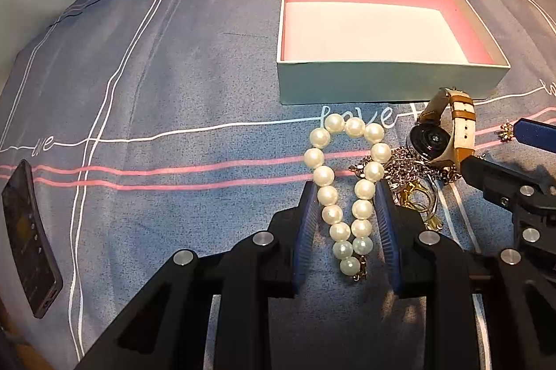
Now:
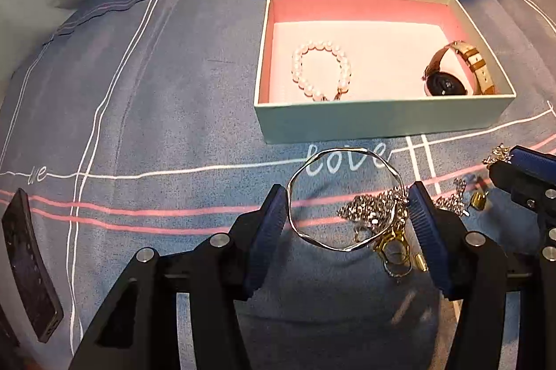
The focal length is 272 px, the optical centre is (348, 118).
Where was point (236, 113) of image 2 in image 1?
[253, 79]
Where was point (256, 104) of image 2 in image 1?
[279, 61]
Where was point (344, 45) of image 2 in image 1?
[352, 23]
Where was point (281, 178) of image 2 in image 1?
[297, 134]
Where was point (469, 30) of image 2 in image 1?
[467, 13]
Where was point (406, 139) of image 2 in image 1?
[411, 105]
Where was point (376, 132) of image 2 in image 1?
[384, 96]
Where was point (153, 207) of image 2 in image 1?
[168, 165]
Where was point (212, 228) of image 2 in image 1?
[229, 183]
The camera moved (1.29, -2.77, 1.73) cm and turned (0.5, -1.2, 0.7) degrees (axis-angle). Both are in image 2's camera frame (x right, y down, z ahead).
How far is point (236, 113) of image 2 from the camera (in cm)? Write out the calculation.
Same point in image 1: (253, 79)
Lens distortion: too large to triangulate
Depth ~ 20.8 cm
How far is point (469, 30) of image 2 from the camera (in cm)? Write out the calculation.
Same point in image 1: (467, 13)
Lens distortion: too large to triangulate
Depth ~ 24.6 cm
